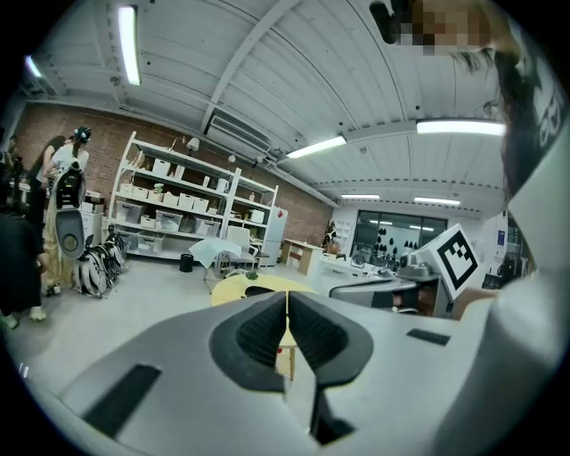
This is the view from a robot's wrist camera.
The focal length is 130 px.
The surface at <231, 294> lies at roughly 0.56 m from the camera.
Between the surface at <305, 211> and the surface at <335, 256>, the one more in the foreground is the surface at <335, 256>.
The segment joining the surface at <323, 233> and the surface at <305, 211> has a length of 1.51 m.
